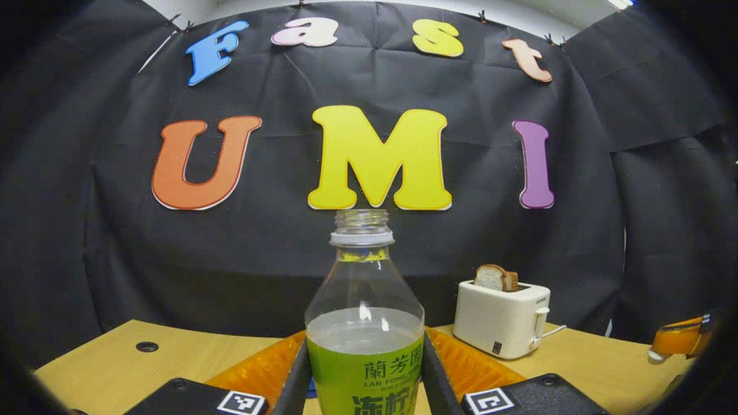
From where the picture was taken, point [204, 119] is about 51.7 cm away.
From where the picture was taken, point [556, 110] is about 69.1 cm away.
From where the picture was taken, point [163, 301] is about 41.2 cm away.
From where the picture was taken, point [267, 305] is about 46.0 cm away.
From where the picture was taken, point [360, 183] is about 53.1 cm away.
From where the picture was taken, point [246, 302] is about 45.2 cm away.
